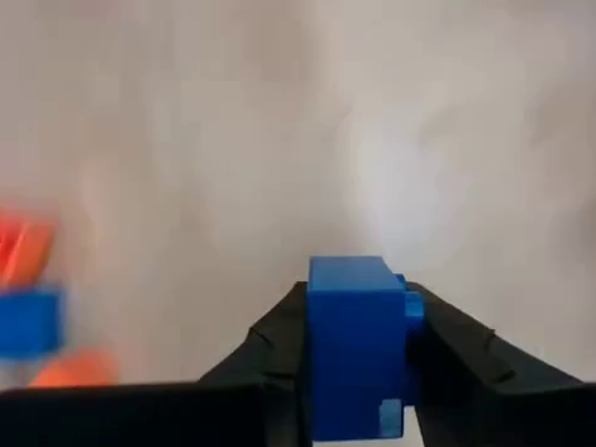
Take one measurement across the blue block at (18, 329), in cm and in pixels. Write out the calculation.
Physical size ≈ 3.2 cm
Edge pixels: (18, 291), (18, 360)
Size in pixels = 360 - 291 = 69 px
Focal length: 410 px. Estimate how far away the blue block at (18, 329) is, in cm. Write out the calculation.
Distance from the camera = focal length · physical size / size in pixels = 410 · 3.2 / 69 = 19.0 cm
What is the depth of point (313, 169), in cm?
21.0
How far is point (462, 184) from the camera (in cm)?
21.0
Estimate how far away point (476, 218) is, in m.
0.21
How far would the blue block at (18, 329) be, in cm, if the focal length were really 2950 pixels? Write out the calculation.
Distance from the camera = focal length · physical size / size in pixels = 2950 · 3.2 / 69 = 136.8 cm
